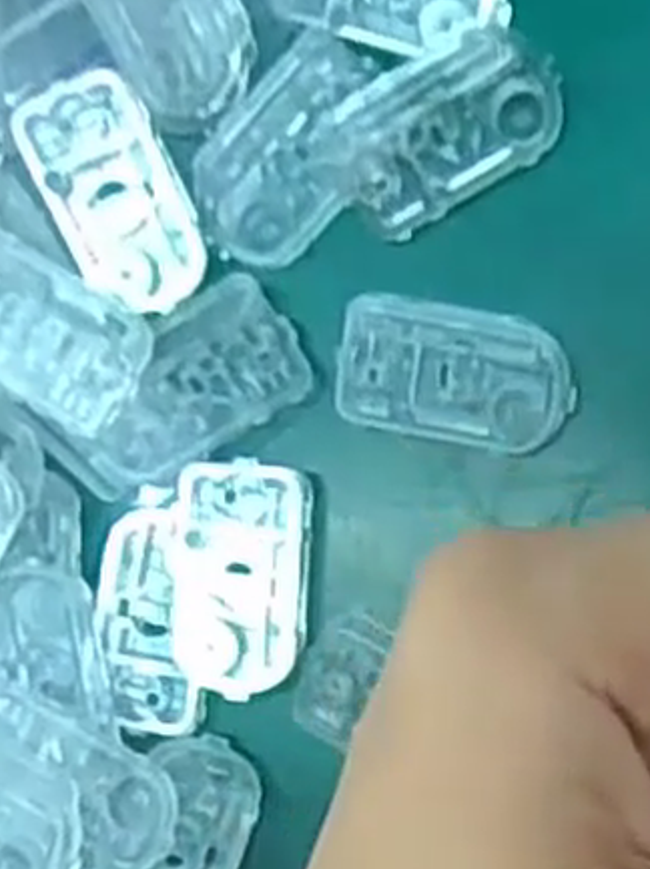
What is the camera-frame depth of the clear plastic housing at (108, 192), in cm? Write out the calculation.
Edges: (57, 82), (172, 311)
Physical span across the view ~ 4.0 cm
Span in pixels = sqrt((172 - 57)**2 + (311 - 82)**2) = 256 px
Focal length ~ 1470 px
Distance = focal length * physical span / span in pixels = 1470 * 4.0 / 256 = 23.0 cm
